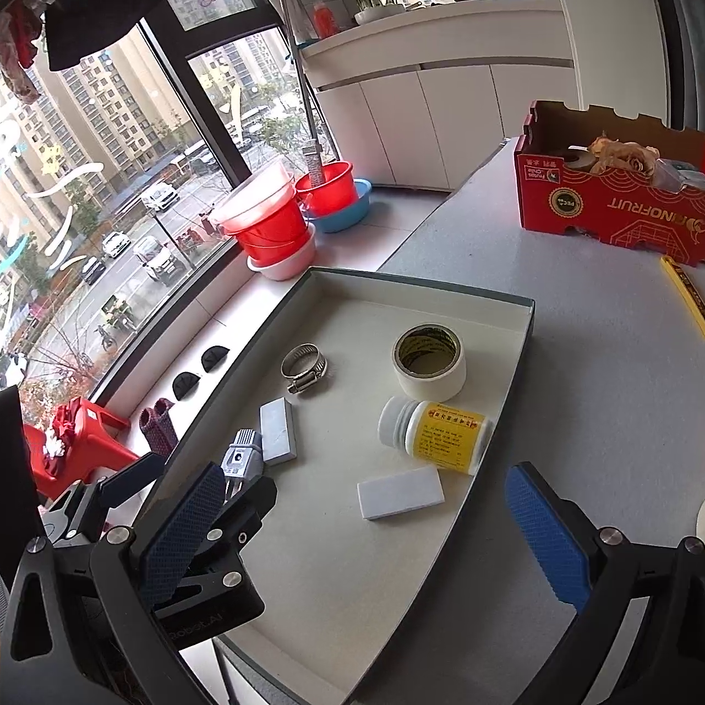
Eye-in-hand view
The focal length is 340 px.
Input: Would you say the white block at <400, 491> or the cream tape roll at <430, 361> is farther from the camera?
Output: The cream tape roll.
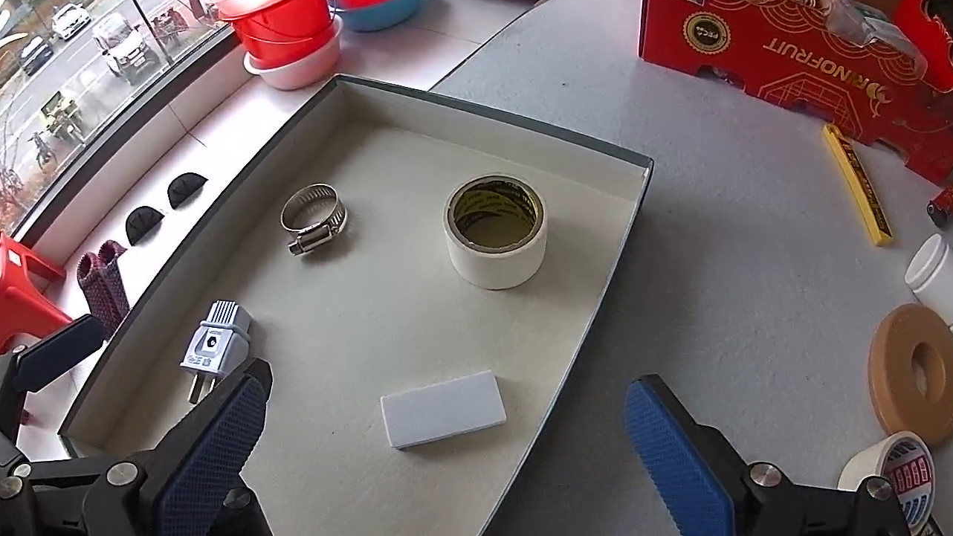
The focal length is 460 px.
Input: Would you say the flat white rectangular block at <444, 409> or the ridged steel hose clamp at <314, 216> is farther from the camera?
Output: The ridged steel hose clamp.
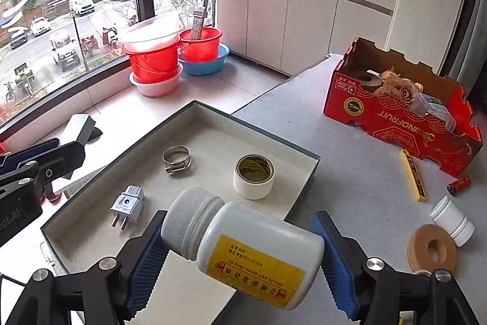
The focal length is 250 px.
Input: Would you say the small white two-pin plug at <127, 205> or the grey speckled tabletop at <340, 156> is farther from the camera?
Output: The grey speckled tabletop.
